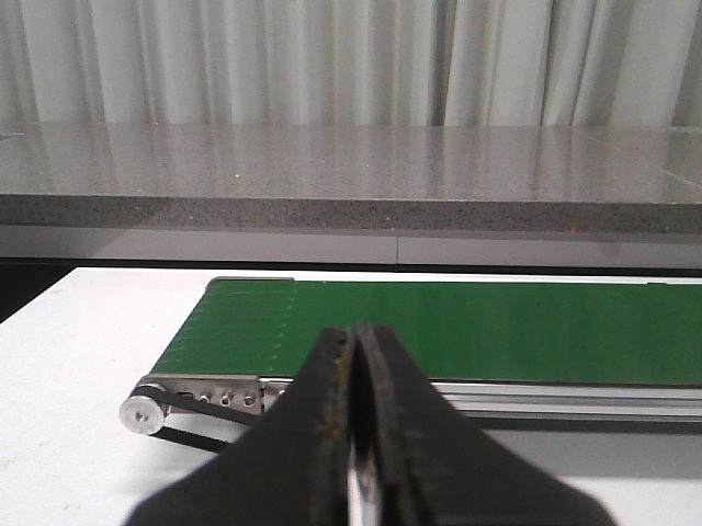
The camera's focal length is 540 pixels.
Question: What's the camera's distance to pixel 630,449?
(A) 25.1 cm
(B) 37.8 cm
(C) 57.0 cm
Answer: B

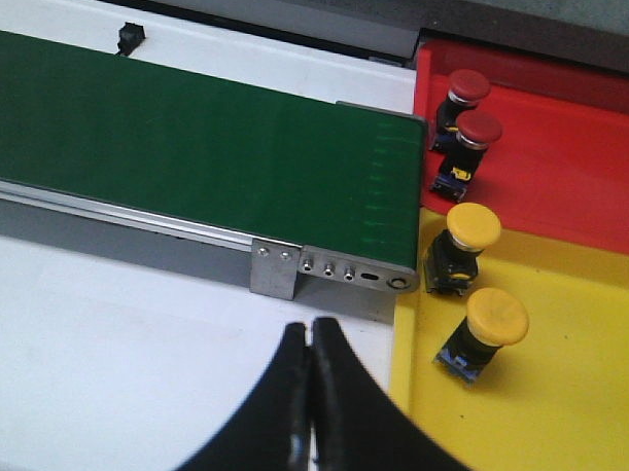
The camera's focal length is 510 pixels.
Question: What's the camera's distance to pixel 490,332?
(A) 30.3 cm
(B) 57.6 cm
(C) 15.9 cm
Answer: A

